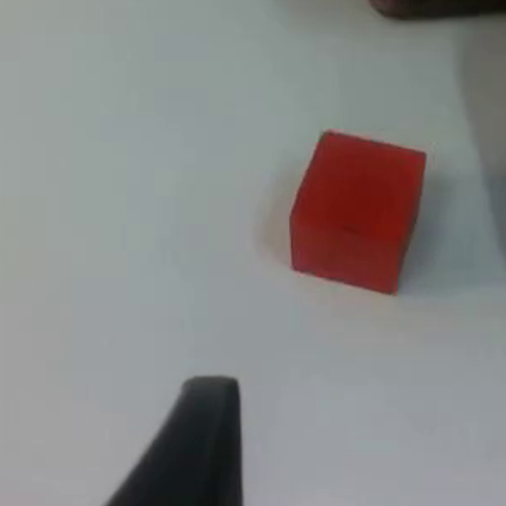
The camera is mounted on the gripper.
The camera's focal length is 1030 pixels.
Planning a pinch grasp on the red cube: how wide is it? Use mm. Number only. 50
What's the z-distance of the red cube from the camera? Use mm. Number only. 434
